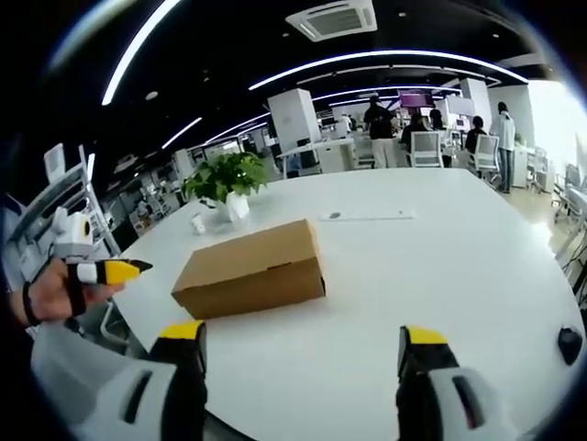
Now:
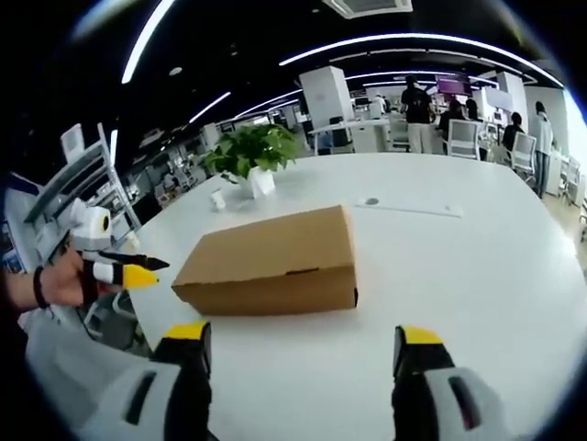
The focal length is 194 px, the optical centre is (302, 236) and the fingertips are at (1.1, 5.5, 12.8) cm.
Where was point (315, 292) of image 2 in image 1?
[289, 285]
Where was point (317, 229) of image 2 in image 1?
[288, 237]
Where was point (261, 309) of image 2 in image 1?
[247, 305]
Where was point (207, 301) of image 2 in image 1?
[202, 304]
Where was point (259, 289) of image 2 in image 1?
[246, 286]
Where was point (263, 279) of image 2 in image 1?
[250, 276]
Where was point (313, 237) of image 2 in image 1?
[285, 243]
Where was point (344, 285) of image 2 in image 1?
[312, 276]
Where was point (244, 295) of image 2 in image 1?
[234, 293]
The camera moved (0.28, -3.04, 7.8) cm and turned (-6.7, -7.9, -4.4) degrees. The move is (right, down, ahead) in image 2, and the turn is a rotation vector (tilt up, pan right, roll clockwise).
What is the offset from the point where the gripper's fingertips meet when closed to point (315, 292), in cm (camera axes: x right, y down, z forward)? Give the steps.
Match in image 1: (289, 285)
Lens distortion: small
Without the rotation = (289, 285) rotated by (6.7, 7.9, 4.4) degrees = (313, 261)
Shift in y = 261 - 292 = -31 px
Pixels from centre = 261 - 236 = 25 px
Depth = (focal length * move down - pixels from centre * move ahead) / shift = (194 * (-3.04) - 25 * 7.8) / (-31) = (-589.76 - 195) / (-31) = -784.76 / (-31) = 25.3 cm
Right of the camera: about 1.7 cm
Down from the camera: about 7.5 cm
From the fingertips = (right, down, depth) - fingertips = (1.7, 7.5, 25.3) - (1.1, 5.5, 12.8) = (0.6, 2.0, 12.5) cm
Between the fingers? no
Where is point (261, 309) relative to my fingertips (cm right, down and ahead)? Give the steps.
Match in image 1: (247, 305)
Lens distortion: small
Without the rotation = (247, 305) rotated by (6.7, 7.9, 4.4) degrees = (272, 276)
Shift in y = 276 - 309 = -33 px
Pixels from centre = 276 - 236 = 40 px
Depth = (focal length * move down - pixels from centre * move ahead) / shift = (194 * (-3.04) - 40 * 7.8) / (-33) = (-589.76 - 312) / (-33) = -901.76 / (-33) = 27.3 cm
Right of the camera: about -6.1 cm
Down from the camera: about 10.9 cm
From the fingertips = (right, down, depth) - fingertips = (-6.1, 10.9, 27.3) - (1.1, 5.5, 12.8) = (-7.2, 5.4, 14.5) cm
Between the fingers? no
